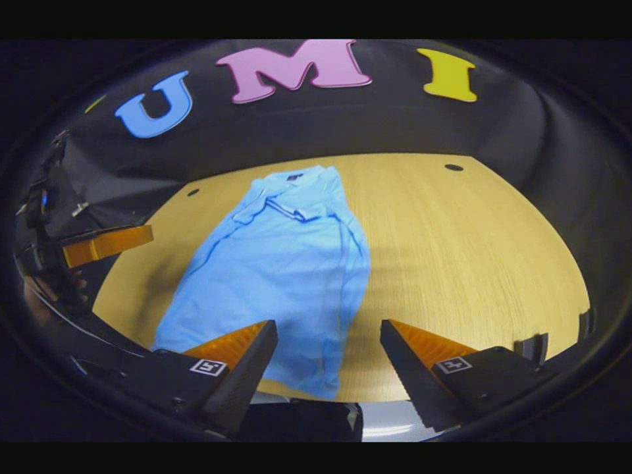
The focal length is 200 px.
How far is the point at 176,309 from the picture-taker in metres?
0.264

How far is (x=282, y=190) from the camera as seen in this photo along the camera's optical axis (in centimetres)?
50.2

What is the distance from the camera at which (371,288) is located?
0.244 metres

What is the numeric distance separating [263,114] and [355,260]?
1.911ft

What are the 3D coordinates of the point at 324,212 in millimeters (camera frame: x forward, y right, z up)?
(387, 17, 53)

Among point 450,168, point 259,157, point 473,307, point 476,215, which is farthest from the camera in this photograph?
point 259,157

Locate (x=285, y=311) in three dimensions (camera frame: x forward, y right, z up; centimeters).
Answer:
(24.1, -4.1, -10.8)

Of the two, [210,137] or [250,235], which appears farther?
[210,137]

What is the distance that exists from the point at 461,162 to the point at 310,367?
78.7 centimetres

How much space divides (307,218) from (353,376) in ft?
1.018

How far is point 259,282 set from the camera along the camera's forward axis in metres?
0.286

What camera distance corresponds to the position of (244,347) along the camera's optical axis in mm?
94

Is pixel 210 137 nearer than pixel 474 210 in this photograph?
No

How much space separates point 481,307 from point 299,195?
0.449 m

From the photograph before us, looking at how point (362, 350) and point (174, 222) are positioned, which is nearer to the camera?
point (362, 350)

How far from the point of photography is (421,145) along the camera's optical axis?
1.805ft

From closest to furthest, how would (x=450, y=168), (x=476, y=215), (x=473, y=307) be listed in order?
(x=473, y=307), (x=476, y=215), (x=450, y=168)

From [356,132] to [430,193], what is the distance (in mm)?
351

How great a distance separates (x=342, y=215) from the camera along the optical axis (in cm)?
36.7

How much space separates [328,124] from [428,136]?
0.346 meters

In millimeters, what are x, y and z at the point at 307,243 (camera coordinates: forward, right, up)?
(330, -14, -12)

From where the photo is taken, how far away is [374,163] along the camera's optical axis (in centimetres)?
55.1

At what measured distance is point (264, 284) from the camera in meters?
0.281
